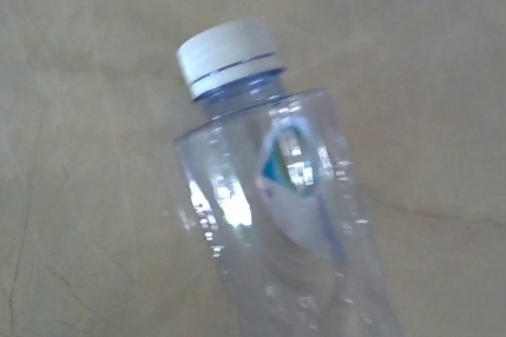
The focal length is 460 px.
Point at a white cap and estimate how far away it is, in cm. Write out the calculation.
Pixel: (230, 52)
Endpoints: (219, 26), (235, 79)
Size in pixels = sqrt((235 - 219)**2 + (79 - 26)**2) = 55 px
Physical size ~ 1.7 cm
Depth = focal length * physical size / size in pixels = 460 * 1.7 / 55 = 14.2 cm
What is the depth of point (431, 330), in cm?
23.0
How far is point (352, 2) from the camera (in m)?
0.213
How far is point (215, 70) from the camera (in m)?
0.143
